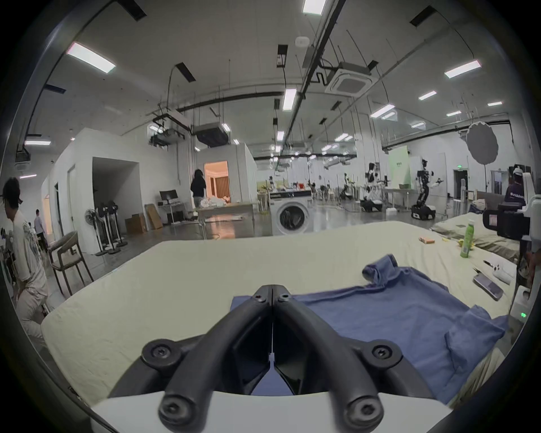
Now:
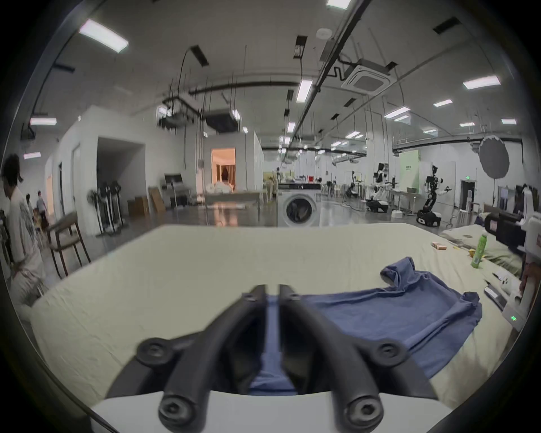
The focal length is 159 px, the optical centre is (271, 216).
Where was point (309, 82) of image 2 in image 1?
[294, 90]
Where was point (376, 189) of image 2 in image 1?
[369, 189]
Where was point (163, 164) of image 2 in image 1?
[157, 181]
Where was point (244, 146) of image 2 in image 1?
[236, 158]
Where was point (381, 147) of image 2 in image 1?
[370, 147]
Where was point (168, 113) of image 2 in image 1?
[159, 130]
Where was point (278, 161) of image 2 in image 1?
[271, 170]
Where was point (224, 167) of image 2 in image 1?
[218, 180]
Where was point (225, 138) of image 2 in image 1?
[217, 151]
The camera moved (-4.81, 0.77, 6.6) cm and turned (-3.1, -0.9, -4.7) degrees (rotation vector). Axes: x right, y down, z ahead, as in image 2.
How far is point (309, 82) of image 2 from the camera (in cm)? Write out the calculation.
In image 1: (294, 90)
Lens distortion: too large to triangulate
Depth ≈ 294.9 cm
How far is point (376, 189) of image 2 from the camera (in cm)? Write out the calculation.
In image 1: (369, 189)
Lens distortion: too large to triangulate
Depth ≈ 432.0 cm
